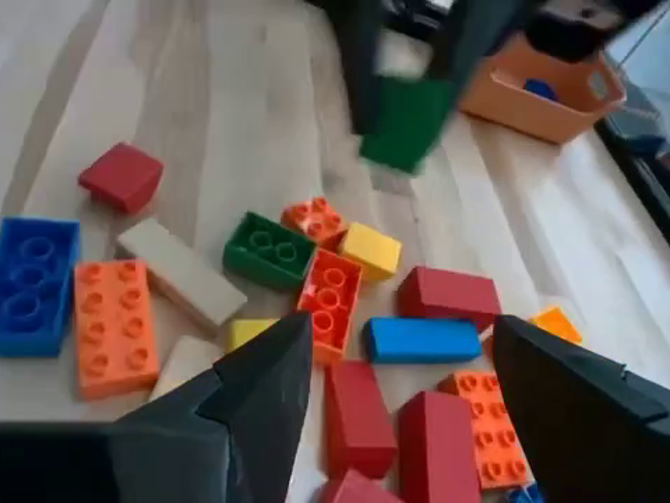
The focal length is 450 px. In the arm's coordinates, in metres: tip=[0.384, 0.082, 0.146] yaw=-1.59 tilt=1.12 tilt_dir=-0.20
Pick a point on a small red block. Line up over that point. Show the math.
Small red block: at (360, 428)
Where the gripper would land: (283, 490)
Error right in the picture ≈ 0.031 m
Error up in the picture ≈ 0.027 m
Picture right, in the arm's axes = (cos(yaw), sin(yaw)) = (cos(-1.59), sin(-1.59)) = (-0.019, -1.000)
Picture up, in the arm's axes = (-sin(yaw), cos(yaw)) = (1.000, -0.019)
Move = error right × picture right + error up × picture up = 0.031 × (-0.019, -1.000) + 0.027 × (1.000, -0.019) = (0.026, -0.032) m
Target = tip + move = (0.384, 0.082) + (0.026, -0.032) = (0.410, 0.050) m
Length of the move = √(0.026² + (-0.032)²) = 0.041 m
Lined up before moving (within 0.02 m)? 0.041 ≥ 0.02, so no
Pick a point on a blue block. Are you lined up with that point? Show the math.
Blue block: at (18, 319)
Where the gripper would land: (283, 490)
Error right in the picture ≈ -0.128 m
Error up in the picture ≈ 0.050 m
Picture right, in the arm's axes = (cos(yaw), sin(yaw)) = (cos(-1.59), sin(-1.59)) = (-0.019, -1.000)
Picture up, in the arm's axes = (-sin(yaw), cos(yaw)) = (1.000, -0.019)
Move = error right × picture right + error up × picture up = -0.128 × (-0.019, -1.000) + 0.050 × (1.000, -0.019) = (0.052, 0.127) m
Target = tip + move = (0.384, 0.082) + (0.052, 0.127) = (0.436, 0.209) m
Length of the move = √(0.052² + 0.127²) = 0.137 m
Lined up (within 0.02 m)? 0.137 ≥ 0.02, so no
